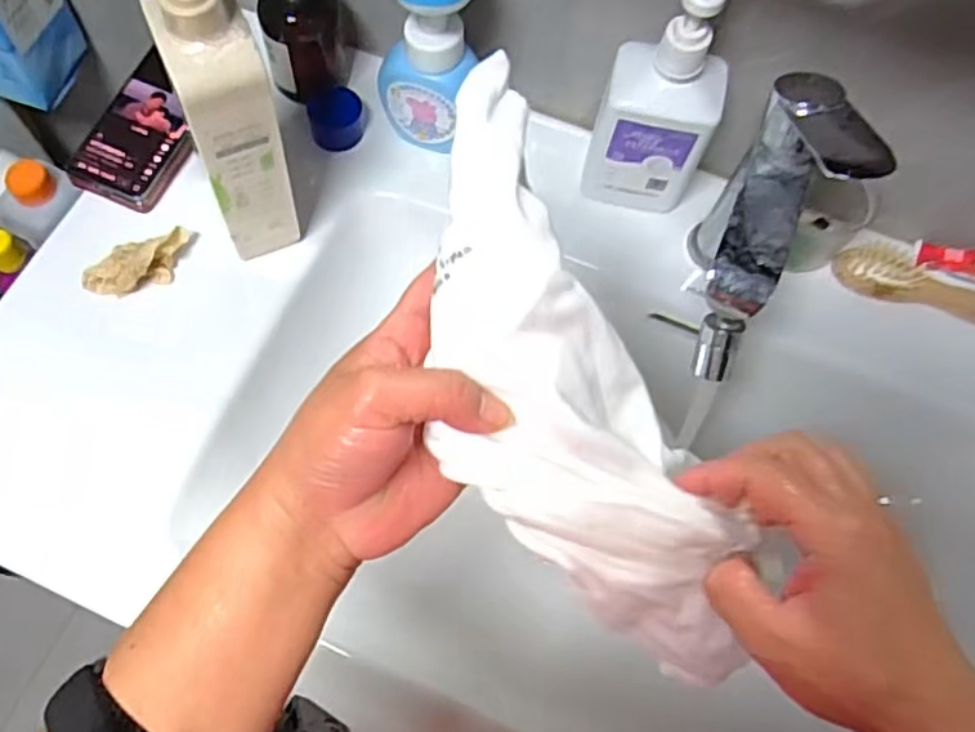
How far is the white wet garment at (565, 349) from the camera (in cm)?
32.7
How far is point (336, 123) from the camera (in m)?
0.64
